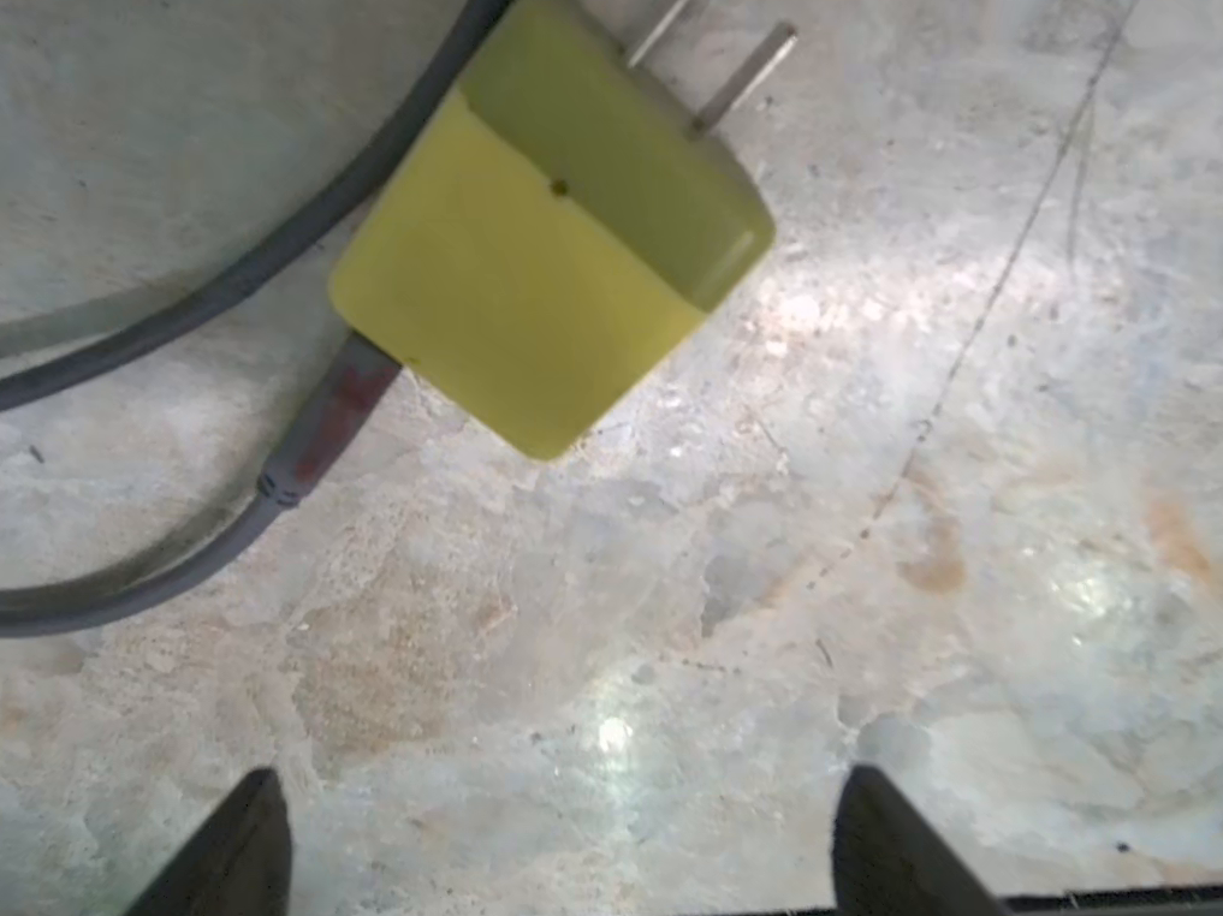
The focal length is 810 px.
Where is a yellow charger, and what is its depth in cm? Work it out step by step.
Location: (570, 225)
Opposite edges: (455, 80), (734, 285)
Size in pixels = sqrt((734 - 455)**2 + (285 - 80)**2) = 346 px
Real size ~ 4.0 cm
Distance from the camera = focal length * real size / size in pixels = 810 * 4.0 / 346 = 9.4 cm
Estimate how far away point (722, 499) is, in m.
0.144
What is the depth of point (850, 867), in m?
0.089
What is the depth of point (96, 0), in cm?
11.2
